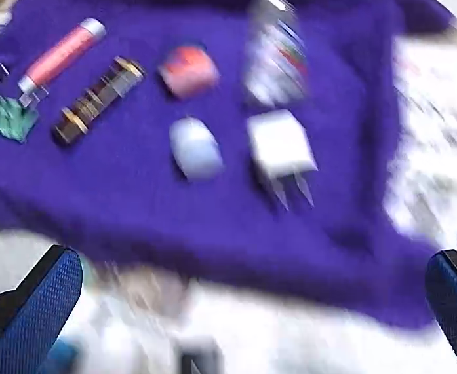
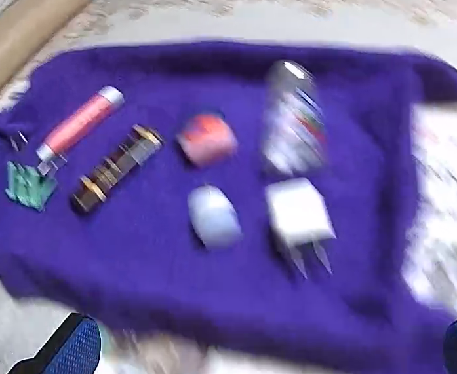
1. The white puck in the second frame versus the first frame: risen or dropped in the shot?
dropped
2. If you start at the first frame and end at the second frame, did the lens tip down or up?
up
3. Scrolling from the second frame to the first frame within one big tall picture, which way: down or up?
down
